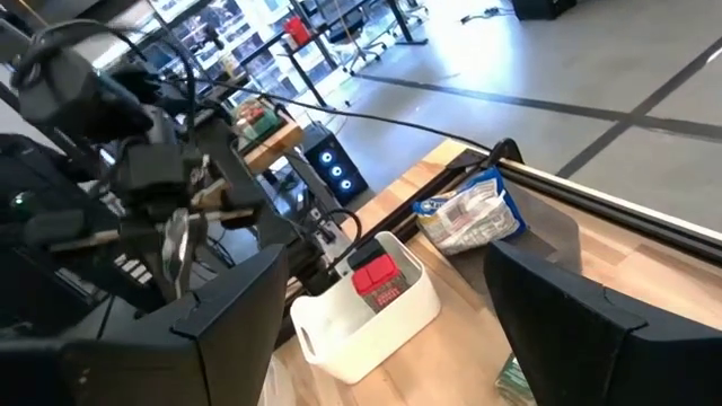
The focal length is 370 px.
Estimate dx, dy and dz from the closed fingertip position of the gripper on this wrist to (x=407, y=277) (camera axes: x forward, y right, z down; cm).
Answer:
(44.7, 6.4, 9.9)

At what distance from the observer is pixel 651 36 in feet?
6.984

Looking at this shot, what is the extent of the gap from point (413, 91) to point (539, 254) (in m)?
3.151

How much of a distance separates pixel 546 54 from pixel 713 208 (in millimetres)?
1770

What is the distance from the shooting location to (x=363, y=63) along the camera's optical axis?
15.441ft

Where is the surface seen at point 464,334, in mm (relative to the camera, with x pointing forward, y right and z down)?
(472, 136, 173)

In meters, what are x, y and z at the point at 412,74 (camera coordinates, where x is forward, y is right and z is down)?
(3.775, 0.550, -1.287)

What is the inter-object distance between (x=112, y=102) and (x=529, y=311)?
34.4 cm

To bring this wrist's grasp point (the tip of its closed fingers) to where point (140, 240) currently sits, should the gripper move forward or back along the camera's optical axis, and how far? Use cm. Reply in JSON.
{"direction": "forward", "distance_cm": 20.0}

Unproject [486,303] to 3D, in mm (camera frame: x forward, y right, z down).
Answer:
(485, 169, 137)

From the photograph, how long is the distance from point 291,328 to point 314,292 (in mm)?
79

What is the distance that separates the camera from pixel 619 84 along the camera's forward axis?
197.3 centimetres

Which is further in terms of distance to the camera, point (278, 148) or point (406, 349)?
point (278, 148)

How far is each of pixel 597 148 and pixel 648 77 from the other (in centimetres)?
57.3

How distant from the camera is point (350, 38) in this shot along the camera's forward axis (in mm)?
4408

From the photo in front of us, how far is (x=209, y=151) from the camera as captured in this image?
0.604 meters

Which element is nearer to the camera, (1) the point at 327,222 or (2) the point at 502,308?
(2) the point at 502,308

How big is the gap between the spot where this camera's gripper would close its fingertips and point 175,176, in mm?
249

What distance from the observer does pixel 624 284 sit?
0.411 m

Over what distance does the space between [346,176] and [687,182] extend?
5.579 feet

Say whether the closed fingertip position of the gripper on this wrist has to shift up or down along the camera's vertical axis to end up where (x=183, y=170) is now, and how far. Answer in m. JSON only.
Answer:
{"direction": "up", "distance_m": 0.043}

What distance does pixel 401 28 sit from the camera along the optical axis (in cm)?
453.3

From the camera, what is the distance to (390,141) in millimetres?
2930

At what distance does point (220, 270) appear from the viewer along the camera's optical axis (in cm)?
165.6

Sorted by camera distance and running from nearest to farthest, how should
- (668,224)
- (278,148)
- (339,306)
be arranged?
(668,224), (339,306), (278,148)

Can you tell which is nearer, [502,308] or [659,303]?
[502,308]

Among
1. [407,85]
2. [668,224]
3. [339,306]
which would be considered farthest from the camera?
[407,85]
